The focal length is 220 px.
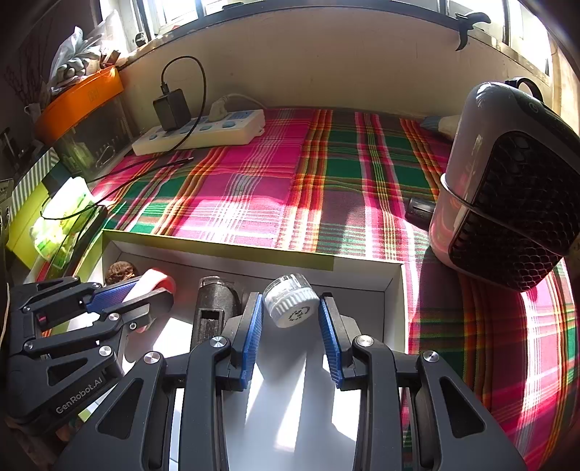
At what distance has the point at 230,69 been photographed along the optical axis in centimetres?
30.5

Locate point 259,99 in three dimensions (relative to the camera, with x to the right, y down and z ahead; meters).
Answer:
(-0.053, -0.265, 0.349)

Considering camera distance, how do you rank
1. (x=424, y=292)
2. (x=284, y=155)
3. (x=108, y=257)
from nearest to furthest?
(x=424, y=292) < (x=108, y=257) < (x=284, y=155)

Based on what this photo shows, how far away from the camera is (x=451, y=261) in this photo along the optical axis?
4.74 inches

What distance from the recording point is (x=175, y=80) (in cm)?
32.5

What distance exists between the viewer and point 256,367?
0.11 metres

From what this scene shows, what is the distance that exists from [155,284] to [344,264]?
0.12m

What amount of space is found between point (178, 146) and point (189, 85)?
16.9 centimetres

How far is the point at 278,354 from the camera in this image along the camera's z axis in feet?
0.39

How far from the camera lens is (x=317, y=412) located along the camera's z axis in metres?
0.09

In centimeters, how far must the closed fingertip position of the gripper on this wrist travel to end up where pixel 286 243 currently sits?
5.3

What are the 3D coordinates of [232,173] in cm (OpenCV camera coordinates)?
(-6.0, -7.5, 22.7)

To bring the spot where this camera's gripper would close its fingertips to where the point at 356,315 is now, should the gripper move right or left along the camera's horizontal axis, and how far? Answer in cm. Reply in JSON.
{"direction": "right", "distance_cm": 4.0}

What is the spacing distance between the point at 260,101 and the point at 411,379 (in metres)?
0.44

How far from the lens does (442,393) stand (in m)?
0.04

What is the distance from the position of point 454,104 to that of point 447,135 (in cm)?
10.2

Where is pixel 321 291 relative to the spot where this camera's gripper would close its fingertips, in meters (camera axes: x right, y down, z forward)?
(0.020, -0.006, 0.008)

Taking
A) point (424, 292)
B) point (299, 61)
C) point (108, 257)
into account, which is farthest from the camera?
point (299, 61)

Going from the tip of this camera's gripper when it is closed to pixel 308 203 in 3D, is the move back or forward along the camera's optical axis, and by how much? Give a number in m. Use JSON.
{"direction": "forward", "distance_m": 0.062}

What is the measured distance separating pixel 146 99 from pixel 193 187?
14.74 inches

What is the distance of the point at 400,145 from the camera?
24.6 cm

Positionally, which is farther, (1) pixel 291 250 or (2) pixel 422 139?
(2) pixel 422 139

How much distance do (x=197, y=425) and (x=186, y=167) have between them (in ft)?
0.93

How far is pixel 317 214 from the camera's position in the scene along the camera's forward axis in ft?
0.60

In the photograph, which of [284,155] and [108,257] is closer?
[108,257]

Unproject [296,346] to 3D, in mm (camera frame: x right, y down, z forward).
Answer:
(5, 59, 119)

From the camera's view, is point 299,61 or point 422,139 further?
point 299,61
